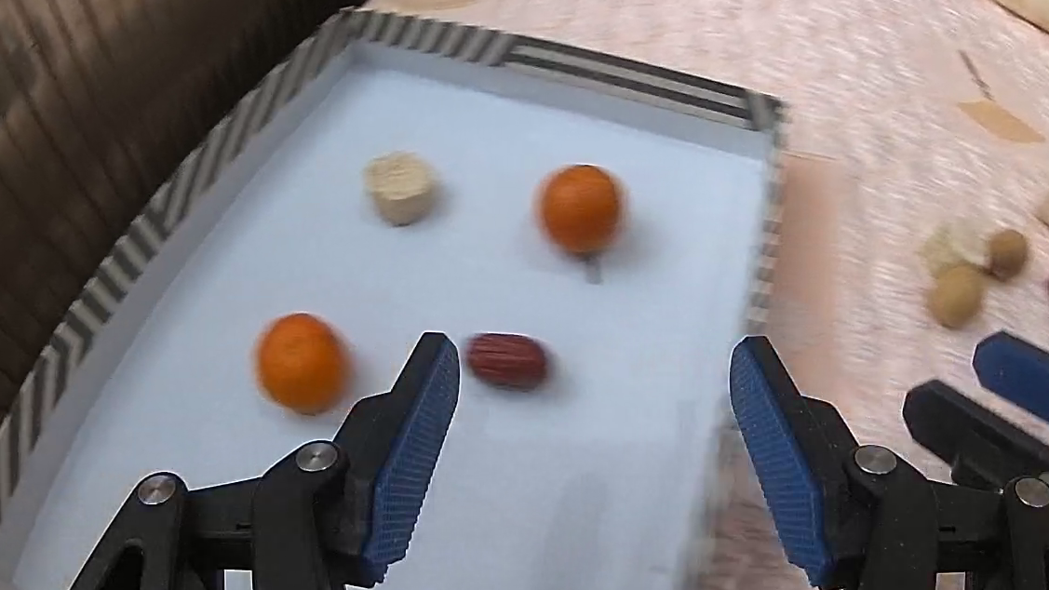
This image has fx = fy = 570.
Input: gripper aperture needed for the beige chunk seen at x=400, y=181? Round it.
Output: 3 cm.
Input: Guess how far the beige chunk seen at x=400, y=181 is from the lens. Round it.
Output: 22 cm.
